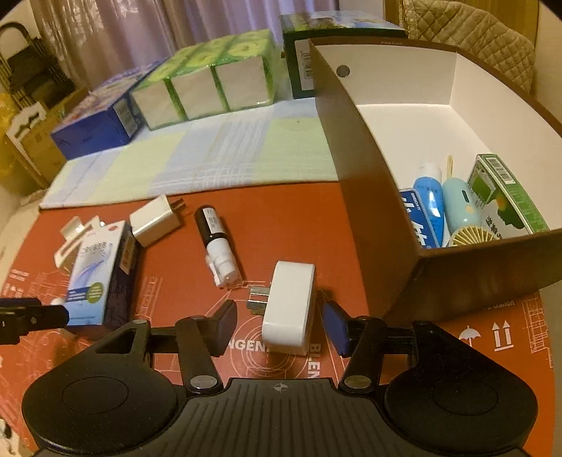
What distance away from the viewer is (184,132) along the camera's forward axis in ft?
1.301

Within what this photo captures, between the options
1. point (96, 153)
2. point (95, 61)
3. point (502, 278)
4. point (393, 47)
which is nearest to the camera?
point (502, 278)

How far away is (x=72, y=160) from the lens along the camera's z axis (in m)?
0.450

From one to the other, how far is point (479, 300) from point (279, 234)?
0.597 ft

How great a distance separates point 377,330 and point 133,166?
423mm

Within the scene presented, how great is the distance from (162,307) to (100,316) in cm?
6.1

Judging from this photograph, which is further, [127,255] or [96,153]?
[96,153]

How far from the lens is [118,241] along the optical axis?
0.742 ft

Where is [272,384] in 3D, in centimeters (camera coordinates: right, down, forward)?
(-0.2, 3.4, 5.8)

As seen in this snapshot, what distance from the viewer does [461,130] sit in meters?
0.300

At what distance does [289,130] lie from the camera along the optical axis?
1.128 feet

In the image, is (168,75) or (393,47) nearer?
(393,47)

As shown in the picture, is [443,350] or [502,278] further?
[502,278]

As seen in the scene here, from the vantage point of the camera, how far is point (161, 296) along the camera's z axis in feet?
0.752

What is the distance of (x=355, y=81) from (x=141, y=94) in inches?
14.05

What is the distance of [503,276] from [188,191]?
31.9 centimetres

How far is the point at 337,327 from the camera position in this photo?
10.4 cm

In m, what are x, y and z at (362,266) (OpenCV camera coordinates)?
(0.065, 0.019, 0.202)

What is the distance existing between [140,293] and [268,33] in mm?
542

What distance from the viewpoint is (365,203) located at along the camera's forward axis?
16.3cm

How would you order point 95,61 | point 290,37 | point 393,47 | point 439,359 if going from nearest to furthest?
point 439,359
point 393,47
point 290,37
point 95,61

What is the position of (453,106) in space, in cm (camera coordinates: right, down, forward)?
(29.3, -23.1, 32.8)

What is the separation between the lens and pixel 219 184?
297 millimetres
